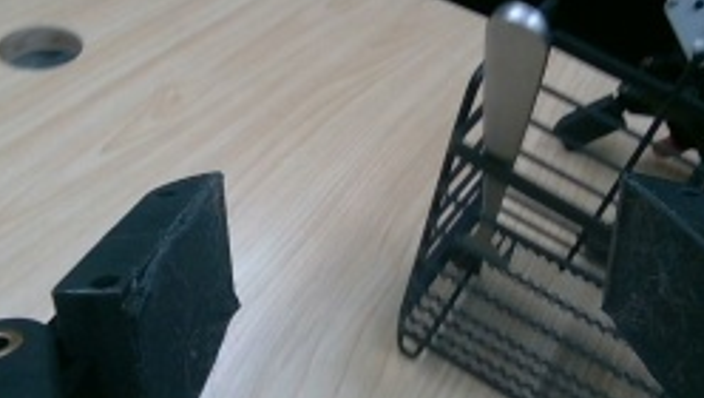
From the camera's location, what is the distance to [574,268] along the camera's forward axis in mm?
261

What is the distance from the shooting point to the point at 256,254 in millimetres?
306

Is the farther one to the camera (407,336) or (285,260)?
(285,260)

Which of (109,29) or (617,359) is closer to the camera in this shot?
(617,359)

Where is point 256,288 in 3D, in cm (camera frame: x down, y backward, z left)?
(4.2, -29.2, 4.4)

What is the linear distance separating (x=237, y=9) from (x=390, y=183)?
7.89 inches

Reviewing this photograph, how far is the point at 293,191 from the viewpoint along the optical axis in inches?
13.35

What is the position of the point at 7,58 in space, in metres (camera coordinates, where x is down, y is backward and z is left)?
(-0.086, -0.395, 0.211)

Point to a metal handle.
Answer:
[509, 66]

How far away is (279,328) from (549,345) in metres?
0.128

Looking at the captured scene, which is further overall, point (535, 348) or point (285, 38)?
point (285, 38)

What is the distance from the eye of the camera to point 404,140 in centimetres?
38.2

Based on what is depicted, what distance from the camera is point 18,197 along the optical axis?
1.034 ft

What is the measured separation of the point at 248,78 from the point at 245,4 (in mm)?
94

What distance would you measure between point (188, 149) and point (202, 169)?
0.018 metres

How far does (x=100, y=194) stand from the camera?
1.058 feet

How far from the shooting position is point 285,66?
42.1cm

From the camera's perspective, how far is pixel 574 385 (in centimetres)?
27.2
